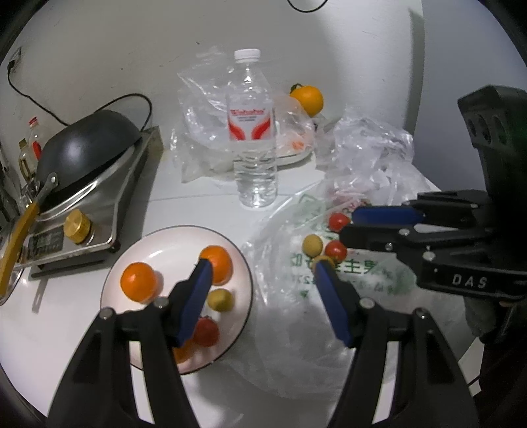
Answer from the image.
Can I get the width of the bottle near x=249, y=101? No need to be exact.
59 mm

Give me the depth of the yellow-green fruit near x=220, y=299. No need to be exact.
173 mm

quick check: the yellow fruit near x=310, y=97 or the white plate near x=173, y=250 closer to cam?
the white plate

i need the depth for the bottle near x=249, y=101
No need to be exact.
212 mm

